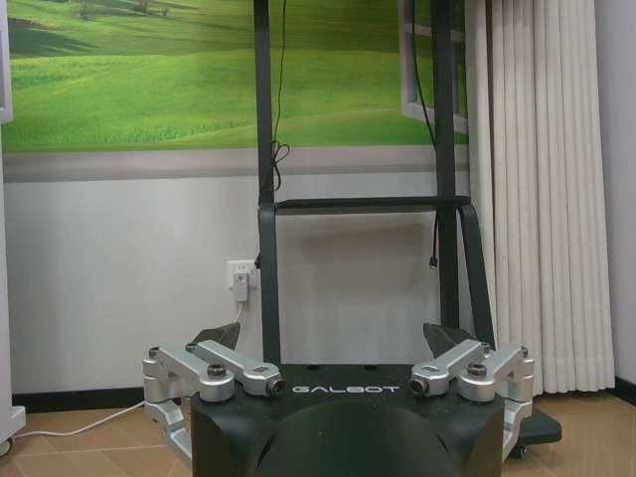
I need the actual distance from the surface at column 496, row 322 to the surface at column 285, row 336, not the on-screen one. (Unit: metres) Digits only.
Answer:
0.622
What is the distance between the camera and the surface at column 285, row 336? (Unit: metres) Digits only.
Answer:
1.213
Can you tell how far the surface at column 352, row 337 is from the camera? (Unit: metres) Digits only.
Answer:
1.229
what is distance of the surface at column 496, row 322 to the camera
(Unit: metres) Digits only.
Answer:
1.109
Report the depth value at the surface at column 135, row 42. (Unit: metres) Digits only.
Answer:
1.162
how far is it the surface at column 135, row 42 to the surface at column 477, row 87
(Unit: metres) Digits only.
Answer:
1.021
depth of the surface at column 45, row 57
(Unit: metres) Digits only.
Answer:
1.143
